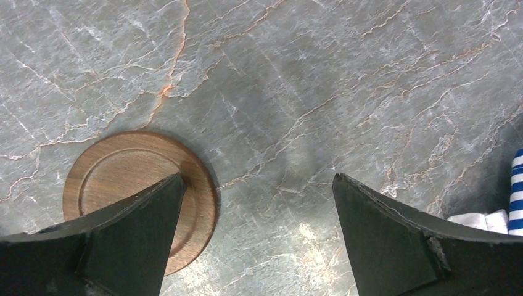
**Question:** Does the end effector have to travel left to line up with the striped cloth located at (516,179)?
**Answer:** No.

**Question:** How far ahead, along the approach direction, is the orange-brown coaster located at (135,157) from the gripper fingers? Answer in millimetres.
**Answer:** 12

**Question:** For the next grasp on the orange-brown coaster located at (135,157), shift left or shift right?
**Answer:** left

